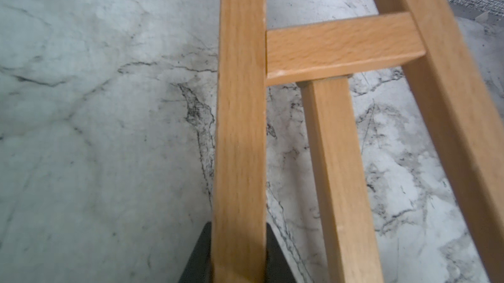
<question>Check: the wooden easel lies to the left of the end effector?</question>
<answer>no</answer>
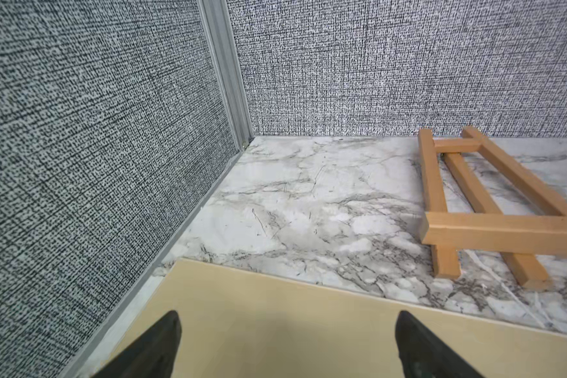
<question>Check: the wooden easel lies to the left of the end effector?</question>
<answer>no</answer>
